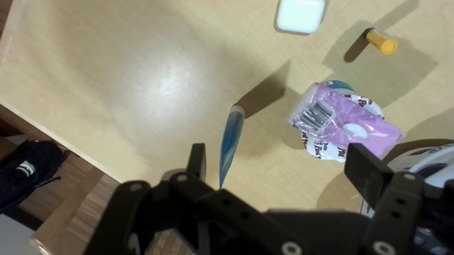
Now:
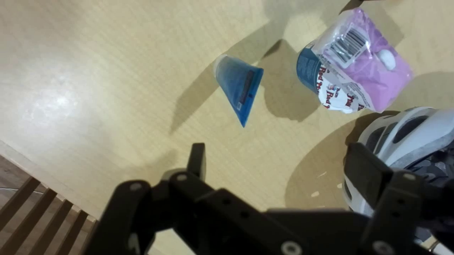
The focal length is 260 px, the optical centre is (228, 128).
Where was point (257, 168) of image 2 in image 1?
[284, 189]
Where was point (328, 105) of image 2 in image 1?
[319, 156]
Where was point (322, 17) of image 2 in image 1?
[324, 62]
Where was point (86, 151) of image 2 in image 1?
[153, 174]
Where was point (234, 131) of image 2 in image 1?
[256, 160]
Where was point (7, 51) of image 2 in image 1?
[98, 119]
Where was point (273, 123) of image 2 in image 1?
[292, 154]
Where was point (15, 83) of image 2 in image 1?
[106, 136]
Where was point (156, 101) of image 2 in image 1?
[191, 142]
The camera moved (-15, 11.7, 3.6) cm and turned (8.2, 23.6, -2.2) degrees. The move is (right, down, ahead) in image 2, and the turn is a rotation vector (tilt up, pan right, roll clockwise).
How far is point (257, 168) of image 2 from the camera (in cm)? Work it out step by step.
Same point in image 1: (284, 189)
Lens distortion: small
With the camera's turn undone = (284, 189) rotated by (-8.2, -23.6, 2.2) degrees = (172, 230)
Parallax in x = 172 - 257 = -85 px
Pixels from centre = 172 - 228 = -56 px
Depth = (focal length * move right - pixels from centre * move ahead) / parallax = (260 * (-15) - (-56) * 3.6) / (-85) = (-3900 - (-201.6)) / (-85) = -3698.4 / (-85) = 43.5 cm
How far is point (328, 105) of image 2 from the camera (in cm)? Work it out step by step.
Same point in image 1: (319, 156)
Lens distortion: small
With the camera's turn undone = (319, 156) rotated by (-8.2, -23.6, 2.2) degrees = (207, 194)
Parallax in x = 207 - 328 = -121 px
Pixels from centre = 207 - 228 = -21 px
Depth = (focal length * move right - pixels from centre * move ahead) / parallax = (260 * (-15) - (-21) * 3.6) / (-121) = (-3900 - (-75.6)) / (-121) = -3824.4 / (-121) = 31.6 cm
